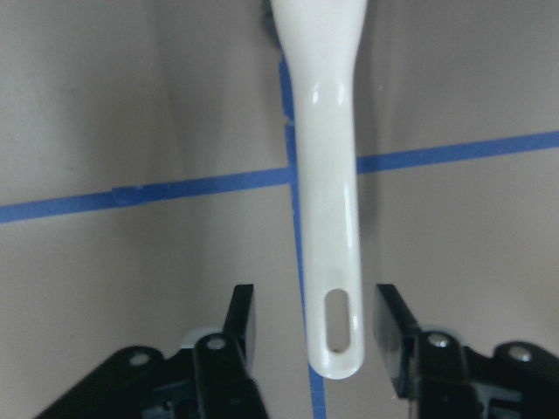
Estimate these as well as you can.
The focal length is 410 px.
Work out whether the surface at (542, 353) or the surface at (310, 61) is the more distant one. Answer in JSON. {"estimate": "surface at (310, 61)"}
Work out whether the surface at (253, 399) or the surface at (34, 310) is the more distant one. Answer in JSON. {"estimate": "surface at (34, 310)"}
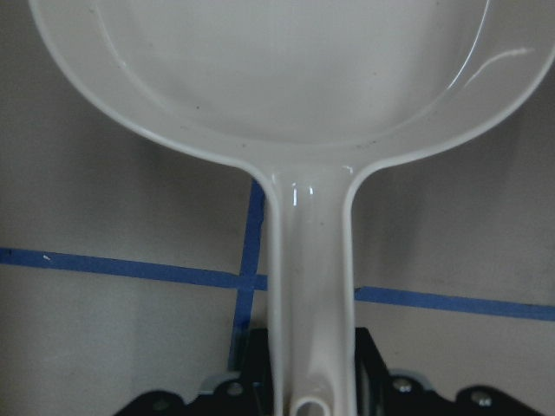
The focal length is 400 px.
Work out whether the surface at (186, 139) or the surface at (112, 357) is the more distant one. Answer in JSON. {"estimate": "surface at (112, 357)"}
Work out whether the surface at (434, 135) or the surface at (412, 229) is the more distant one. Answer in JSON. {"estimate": "surface at (412, 229)"}
